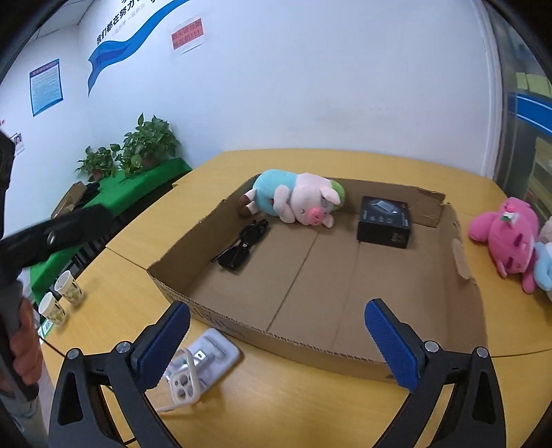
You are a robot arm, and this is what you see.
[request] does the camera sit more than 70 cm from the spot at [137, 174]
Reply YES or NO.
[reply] YES
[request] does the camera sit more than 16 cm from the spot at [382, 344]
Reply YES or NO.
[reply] NO
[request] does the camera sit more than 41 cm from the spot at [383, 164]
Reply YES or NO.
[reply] YES
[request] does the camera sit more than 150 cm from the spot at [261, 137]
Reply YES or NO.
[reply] NO
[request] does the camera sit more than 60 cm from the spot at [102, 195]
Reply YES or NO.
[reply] YES
